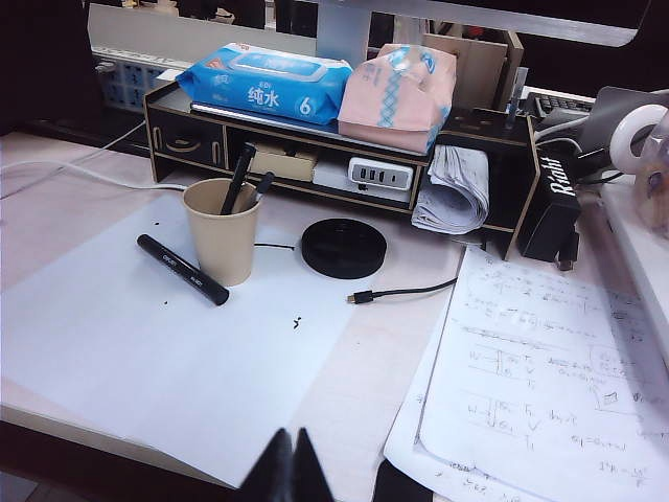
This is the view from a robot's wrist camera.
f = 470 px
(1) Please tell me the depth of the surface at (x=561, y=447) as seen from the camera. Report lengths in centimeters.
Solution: 37.6cm
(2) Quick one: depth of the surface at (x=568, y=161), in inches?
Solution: 28.0in
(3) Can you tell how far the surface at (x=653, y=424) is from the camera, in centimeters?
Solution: 40.4cm
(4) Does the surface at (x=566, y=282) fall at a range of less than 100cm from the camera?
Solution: yes
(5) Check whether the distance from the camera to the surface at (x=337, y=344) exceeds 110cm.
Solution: no
